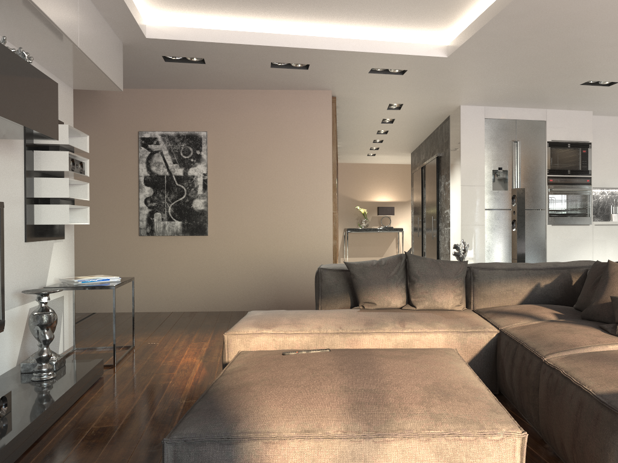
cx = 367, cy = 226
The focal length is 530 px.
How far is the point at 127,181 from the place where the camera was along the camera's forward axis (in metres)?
5.93

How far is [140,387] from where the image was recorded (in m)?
3.19

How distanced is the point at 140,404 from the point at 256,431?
1.70 metres

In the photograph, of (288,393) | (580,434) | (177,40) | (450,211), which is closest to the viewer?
(288,393)

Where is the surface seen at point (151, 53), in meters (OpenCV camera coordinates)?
(-1.92, -1.53, 4.72)

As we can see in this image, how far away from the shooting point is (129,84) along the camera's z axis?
5.75m

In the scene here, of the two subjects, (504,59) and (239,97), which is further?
(239,97)

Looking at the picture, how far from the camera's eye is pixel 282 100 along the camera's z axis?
6002mm

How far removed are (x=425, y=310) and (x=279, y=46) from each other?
2.61 meters

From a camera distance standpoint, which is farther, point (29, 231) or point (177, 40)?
point (177, 40)

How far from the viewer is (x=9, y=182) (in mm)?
3224

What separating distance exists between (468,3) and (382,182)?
9.37m

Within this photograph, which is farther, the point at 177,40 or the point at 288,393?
the point at 177,40

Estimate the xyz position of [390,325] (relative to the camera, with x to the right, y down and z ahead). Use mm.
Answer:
(133, 569, 3030)

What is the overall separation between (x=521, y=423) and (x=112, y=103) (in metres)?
5.42

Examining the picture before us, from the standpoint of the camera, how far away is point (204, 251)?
5972 millimetres

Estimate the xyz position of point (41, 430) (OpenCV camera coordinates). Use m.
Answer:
(-1.51, 0.94, 2.46)

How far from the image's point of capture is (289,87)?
5.88m

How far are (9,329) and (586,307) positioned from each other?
3495 mm

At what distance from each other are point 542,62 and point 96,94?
4762 mm

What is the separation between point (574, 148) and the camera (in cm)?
716

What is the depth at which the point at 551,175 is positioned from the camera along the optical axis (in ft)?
23.3

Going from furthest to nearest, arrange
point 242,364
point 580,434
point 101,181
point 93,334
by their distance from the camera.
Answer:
point 101,181 → point 93,334 → point 242,364 → point 580,434
